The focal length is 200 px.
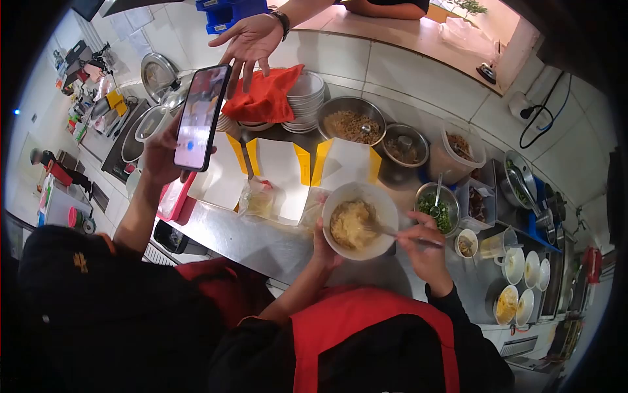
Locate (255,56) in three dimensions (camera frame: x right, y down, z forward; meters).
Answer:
(-0.112, -0.263, 0.295)

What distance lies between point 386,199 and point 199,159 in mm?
342

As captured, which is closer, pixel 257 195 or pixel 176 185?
pixel 257 195

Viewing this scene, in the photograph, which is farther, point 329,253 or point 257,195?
point 257,195

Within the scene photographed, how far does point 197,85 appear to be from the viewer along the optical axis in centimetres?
24.0

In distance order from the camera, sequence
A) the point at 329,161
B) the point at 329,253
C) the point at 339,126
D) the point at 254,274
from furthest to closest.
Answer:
the point at 254,274, the point at 339,126, the point at 329,161, the point at 329,253

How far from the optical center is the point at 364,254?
1.176 feet

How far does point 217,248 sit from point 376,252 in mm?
475

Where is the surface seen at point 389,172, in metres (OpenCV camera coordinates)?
(0.260, -0.092, 0.676)

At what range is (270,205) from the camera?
0.593 meters

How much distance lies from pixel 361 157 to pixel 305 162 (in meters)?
0.155

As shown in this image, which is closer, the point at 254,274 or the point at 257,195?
the point at 257,195

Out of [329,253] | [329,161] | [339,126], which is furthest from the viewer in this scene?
[339,126]

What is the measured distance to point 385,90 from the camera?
1.855ft

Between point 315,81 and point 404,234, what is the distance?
532 millimetres

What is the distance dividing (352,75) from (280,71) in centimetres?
26.3

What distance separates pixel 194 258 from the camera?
1322 mm

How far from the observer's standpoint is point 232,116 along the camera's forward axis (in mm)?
562

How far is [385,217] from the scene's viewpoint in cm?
38.7

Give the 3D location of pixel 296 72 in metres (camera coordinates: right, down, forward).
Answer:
(-0.063, -0.410, 0.563)

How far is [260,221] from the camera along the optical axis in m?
0.594

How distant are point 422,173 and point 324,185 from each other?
34.5 centimetres

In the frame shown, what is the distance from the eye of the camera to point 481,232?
1.789 feet
